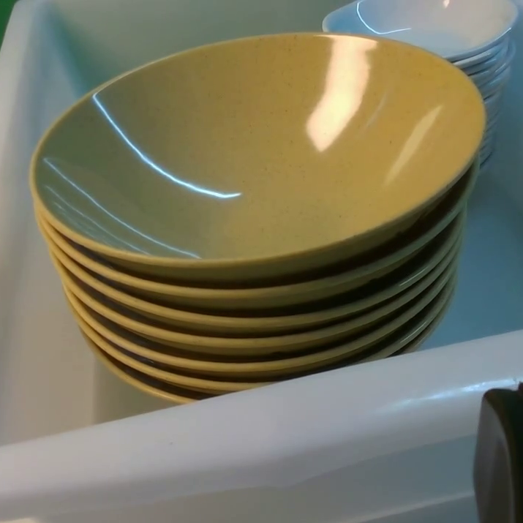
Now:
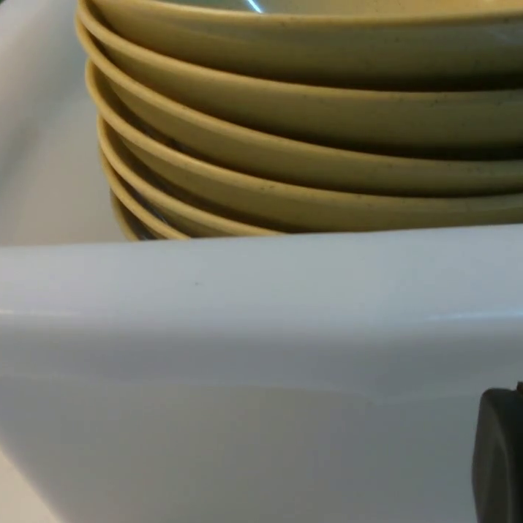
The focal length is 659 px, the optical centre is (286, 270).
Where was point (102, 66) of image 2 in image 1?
[72, 270]
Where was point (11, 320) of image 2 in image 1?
[84, 480]
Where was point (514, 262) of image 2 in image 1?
[328, 397]
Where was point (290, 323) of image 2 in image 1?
[224, 455]
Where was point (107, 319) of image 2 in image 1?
[132, 470]
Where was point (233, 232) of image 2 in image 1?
[179, 365]
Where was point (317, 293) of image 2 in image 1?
[234, 435]
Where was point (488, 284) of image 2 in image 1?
[316, 414]
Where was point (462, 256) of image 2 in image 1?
[304, 397]
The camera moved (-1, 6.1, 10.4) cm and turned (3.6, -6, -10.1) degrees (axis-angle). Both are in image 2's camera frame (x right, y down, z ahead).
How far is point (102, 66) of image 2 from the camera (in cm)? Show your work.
Same point in image 1: (72, 270)
Lens distortion: small
Without the rotation = (72, 270) rotated by (-3.6, 6, 10.1) degrees = (145, 280)
Shift in y = 280 - 66 = 214 px
Pixels from centre = 280 - 270 = 10 px
Depth = (focal length * move down - pixels from centre * move ahead) / shift = (659 * 6.1 - 10 * 10.4) / 214 = (4019.9 - 104) / 214 = 3915.9 / 214 = 18.3 cm
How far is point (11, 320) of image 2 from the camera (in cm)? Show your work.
Same point in image 1: (84, 480)
Lens distortion: small
Without the rotation = (84, 480) rotated by (-3.6, 6, 10.1) degrees = (117, 487)
Shift in y = 487 - 320 = 167 px
Pixels from centre = 487 - 270 = 217 px
Depth = (focal length * move down - pixels from centre * move ahead) / shift = (659 * 6.1 - 217 * 10.4) / 167 = (4019.9 - 2256.8) / 167 = 1763.1 / 167 = 10.6 cm
